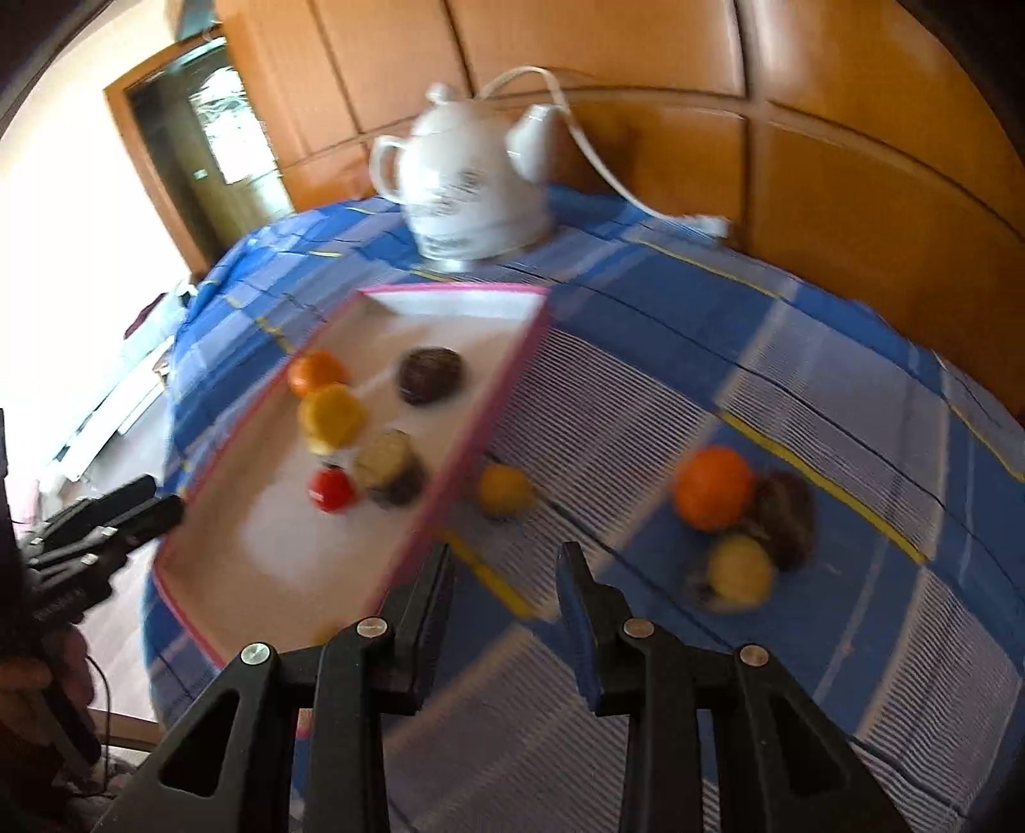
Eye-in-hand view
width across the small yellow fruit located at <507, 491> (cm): 3
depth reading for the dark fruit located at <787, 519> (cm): 13
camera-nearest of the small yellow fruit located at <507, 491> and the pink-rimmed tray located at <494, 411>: small yellow fruit
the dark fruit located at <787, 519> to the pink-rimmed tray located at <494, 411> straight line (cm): 16
